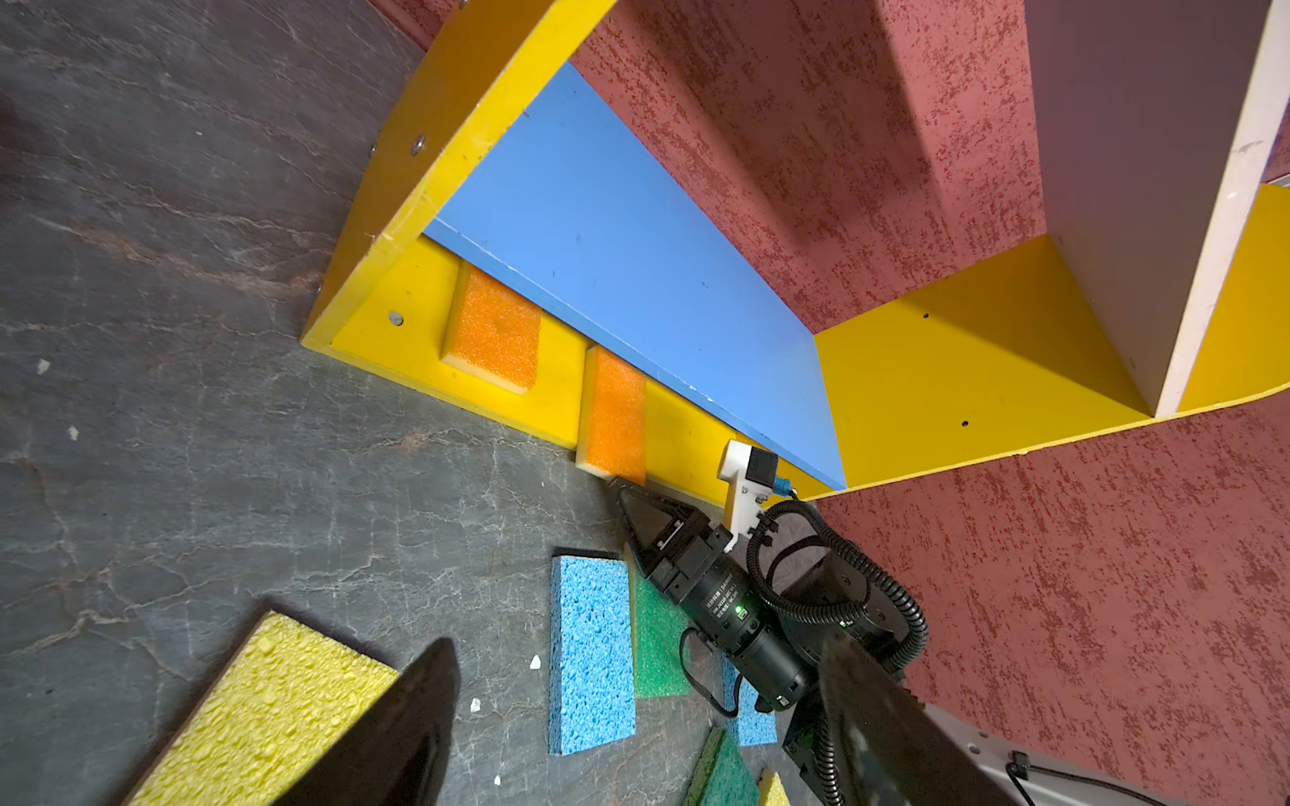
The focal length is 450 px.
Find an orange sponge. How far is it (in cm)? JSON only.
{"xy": [494, 320], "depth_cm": 34.6}
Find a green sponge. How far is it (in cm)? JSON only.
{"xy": [660, 619], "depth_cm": 40.8}
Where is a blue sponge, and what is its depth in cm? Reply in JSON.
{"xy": [593, 703], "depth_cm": 33.0}
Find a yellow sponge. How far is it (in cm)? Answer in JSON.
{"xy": [297, 686], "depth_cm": 21.3}
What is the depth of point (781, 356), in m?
0.490
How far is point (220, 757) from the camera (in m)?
0.187
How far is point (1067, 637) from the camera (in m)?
0.610
